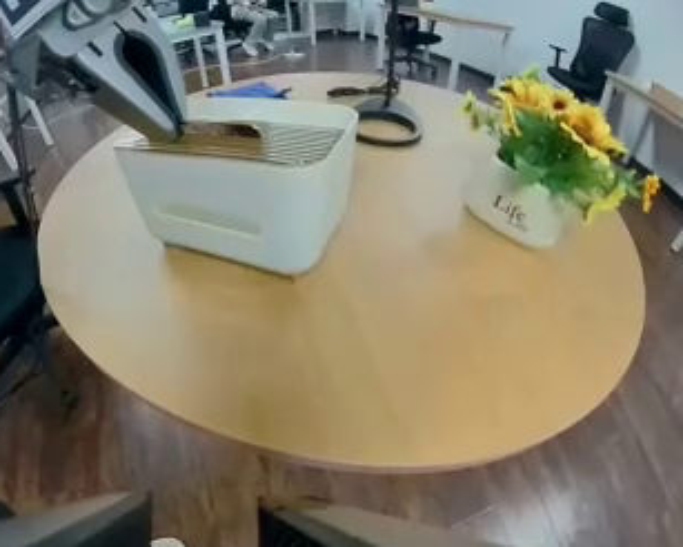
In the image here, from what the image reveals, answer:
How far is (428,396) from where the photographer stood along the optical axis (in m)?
0.265

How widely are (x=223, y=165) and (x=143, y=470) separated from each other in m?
0.910

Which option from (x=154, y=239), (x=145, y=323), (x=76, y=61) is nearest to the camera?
(x=76, y=61)

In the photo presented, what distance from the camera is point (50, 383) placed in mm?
793

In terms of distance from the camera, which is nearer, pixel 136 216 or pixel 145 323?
pixel 145 323

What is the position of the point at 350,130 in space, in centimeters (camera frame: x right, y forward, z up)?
(1.3, 31.6, 13.1)

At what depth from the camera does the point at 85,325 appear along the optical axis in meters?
0.257

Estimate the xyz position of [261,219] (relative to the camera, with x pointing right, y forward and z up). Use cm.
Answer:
(-6.5, 28.2, 4.7)

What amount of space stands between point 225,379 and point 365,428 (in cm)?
11.5

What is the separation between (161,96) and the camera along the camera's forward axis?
23.0 centimetres

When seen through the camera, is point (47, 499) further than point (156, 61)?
Yes

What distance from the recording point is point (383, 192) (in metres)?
0.462

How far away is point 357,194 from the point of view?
0.451 m

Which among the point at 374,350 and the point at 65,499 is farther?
the point at 65,499

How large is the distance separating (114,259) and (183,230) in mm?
106

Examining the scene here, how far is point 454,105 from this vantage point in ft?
2.471

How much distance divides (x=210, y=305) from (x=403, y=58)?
454.9 centimetres

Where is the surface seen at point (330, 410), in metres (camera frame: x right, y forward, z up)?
(-0.004, 0.244, -0.101)

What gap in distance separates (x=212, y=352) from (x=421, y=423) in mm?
176

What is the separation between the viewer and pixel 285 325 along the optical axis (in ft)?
0.961

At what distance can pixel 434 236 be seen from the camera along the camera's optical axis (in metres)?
0.407

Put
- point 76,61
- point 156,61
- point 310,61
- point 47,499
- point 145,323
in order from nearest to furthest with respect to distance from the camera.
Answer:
1. point 76,61
2. point 156,61
3. point 145,323
4. point 47,499
5. point 310,61

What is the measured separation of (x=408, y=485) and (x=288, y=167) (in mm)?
892
